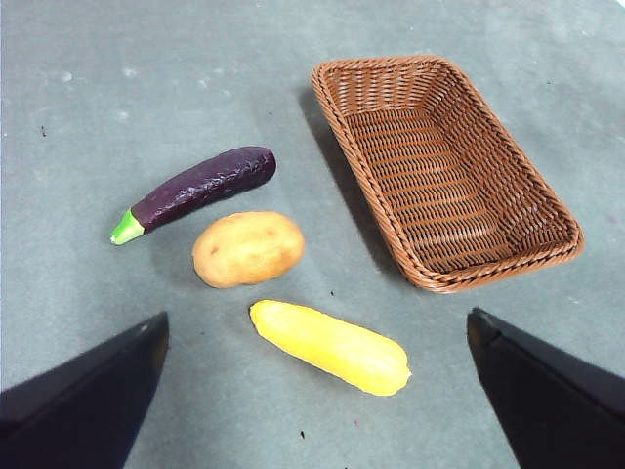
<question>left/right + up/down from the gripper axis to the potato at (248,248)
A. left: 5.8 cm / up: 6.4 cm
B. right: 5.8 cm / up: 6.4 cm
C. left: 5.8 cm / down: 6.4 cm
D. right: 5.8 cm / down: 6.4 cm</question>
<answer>C</answer>
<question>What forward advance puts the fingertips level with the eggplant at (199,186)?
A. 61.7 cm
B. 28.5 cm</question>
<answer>B</answer>
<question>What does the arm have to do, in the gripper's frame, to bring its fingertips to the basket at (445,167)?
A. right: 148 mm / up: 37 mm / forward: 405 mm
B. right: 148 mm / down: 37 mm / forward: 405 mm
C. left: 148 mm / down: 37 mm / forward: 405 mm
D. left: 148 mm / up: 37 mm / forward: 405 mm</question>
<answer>B</answer>
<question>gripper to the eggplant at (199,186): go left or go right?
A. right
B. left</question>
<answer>B</answer>
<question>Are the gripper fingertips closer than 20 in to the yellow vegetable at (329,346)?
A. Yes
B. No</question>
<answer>A</answer>
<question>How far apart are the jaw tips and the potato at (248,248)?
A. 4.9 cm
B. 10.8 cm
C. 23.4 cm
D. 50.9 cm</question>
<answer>C</answer>
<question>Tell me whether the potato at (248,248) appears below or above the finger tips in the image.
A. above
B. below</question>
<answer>A</answer>
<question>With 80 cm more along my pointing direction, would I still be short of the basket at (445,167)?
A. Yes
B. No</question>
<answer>B</answer>
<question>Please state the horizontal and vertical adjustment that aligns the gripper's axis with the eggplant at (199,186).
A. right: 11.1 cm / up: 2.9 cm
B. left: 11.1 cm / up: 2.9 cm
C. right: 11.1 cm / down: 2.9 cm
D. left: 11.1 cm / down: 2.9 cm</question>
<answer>D</answer>
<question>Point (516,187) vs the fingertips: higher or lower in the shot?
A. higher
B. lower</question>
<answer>A</answer>
